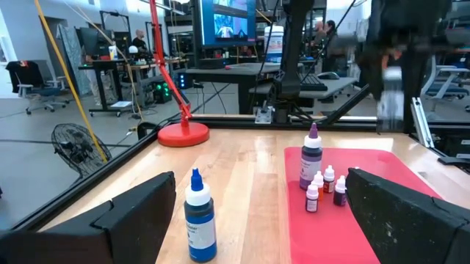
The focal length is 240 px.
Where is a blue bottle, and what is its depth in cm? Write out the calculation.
Location: (200, 202)
Opposite edges: (185, 216), (213, 214)
Apparent size = √((213 - 185)² + (216 - 214)²) = 28 px
Actual size ≈ 3.2 cm
Distance = focal length × actual size / apparent size = 240 × 3.2 / 28 = 27.4 cm
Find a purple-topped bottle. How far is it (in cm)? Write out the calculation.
Location: (311, 161)
Opposite edges: (302, 155), (321, 157)
Apparent size = √((321 - 302)² + (157 - 155)²) = 19 px
Actual size ≈ 3.2 cm
Distance = focal length × actual size / apparent size = 240 × 3.2 / 19 = 40.4 cm
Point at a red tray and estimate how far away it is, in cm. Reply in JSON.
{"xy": [328, 241], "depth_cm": 32.0}
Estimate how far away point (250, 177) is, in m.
0.484
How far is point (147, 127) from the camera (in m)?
0.737
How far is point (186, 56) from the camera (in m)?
4.336
